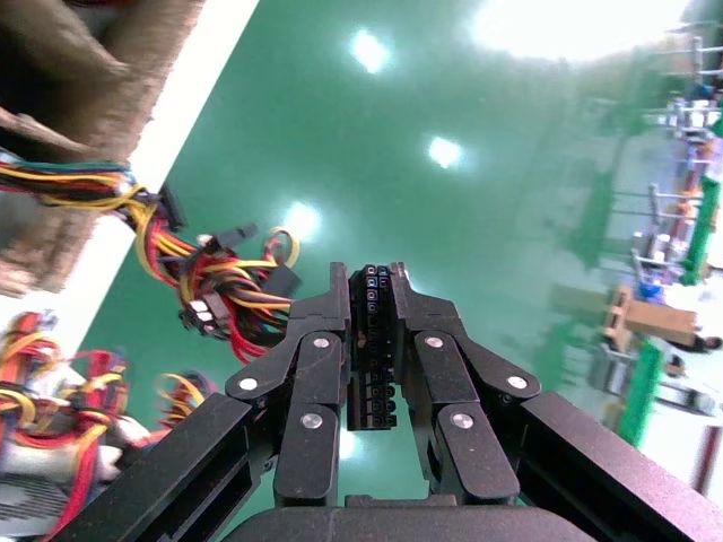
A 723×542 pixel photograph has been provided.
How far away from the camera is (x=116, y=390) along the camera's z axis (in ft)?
1.200

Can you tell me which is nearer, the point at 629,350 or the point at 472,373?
the point at 472,373

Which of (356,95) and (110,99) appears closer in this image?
(110,99)

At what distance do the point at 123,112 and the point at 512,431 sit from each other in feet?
1.031

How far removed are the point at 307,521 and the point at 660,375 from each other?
4.700 m

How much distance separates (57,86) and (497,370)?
0.395 meters

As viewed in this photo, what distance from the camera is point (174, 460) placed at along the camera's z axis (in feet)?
0.255

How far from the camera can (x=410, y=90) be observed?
6.164 ft

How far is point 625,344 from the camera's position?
418.6cm

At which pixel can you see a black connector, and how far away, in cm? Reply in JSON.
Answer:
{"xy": [372, 351], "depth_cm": 14.4}

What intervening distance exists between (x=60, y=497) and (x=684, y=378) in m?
4.881

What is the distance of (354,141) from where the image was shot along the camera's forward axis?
5.668ft

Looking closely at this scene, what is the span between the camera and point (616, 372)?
421.2 centimetres

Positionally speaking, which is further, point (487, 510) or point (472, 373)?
point (472, 373)

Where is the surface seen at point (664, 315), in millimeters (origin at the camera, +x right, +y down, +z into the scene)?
(2366, 350, 3957)

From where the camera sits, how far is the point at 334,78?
1611 millimetres

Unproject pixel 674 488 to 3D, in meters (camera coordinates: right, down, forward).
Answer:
(0.046, 0.032, 0.074)

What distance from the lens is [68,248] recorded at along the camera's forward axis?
0.953 ft
